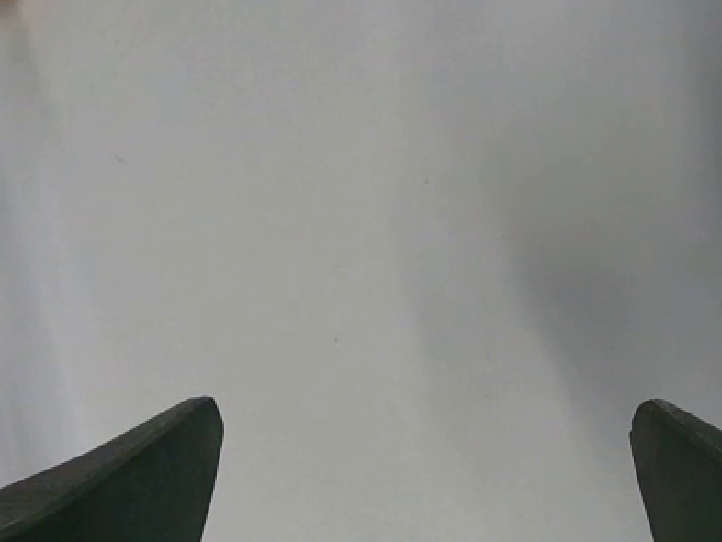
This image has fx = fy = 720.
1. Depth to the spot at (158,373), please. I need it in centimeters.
37.7 cm
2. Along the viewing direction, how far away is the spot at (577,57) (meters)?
0.192 m
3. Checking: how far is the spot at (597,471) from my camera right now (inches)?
7.9 in
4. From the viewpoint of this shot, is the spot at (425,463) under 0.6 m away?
yes
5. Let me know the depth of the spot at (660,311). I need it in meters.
0.183 m
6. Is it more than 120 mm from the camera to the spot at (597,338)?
yes
